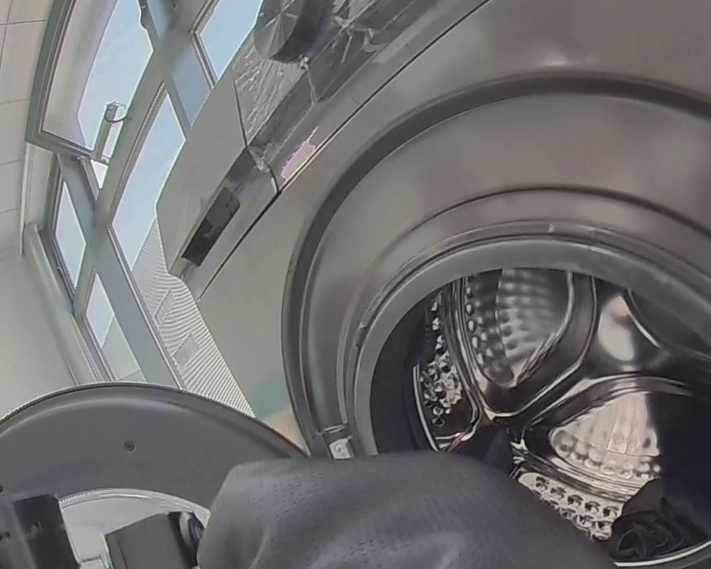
Distance (the point at (548, 92), the point at (685, 481)) (cm) ... 35.1
nearer to lens (the point at (685, 481) / the point at (548, 92)) ... point at (548, 92)
camera proximity the point at (147, 187) vs the point at (230, 130) ... point at (230, 130)
the point at (506, 149) depth from viewpoint (cm) ... 20.0
the point at (635, 24) camera distance (cm) ... 14.1
